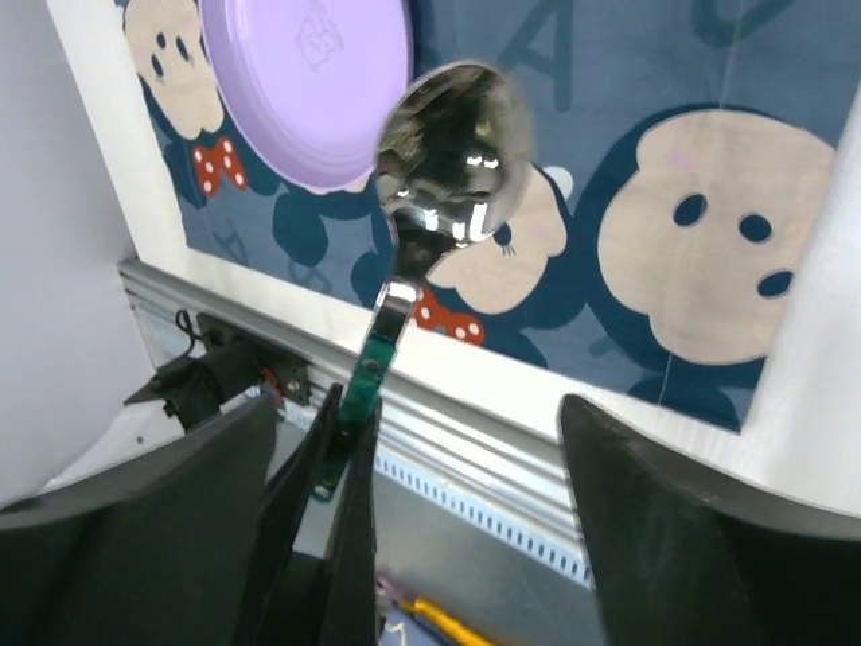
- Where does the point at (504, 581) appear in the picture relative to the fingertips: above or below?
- Below.
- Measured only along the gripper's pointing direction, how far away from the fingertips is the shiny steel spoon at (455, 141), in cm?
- About 5.6 centimetres.
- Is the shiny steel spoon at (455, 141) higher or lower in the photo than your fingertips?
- Higher.
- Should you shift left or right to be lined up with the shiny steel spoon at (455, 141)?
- Right.
